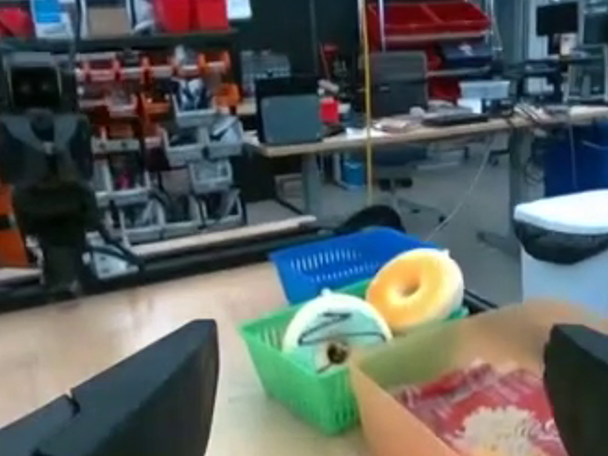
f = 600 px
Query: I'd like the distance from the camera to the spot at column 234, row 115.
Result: It's about 2.37 m away.
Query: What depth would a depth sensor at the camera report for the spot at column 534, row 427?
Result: Close to 0.35 m.
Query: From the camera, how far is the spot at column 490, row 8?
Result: That's 5.13 m.
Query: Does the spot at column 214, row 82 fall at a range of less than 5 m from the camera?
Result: yep
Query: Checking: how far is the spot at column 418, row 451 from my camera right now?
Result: 0.32 m.
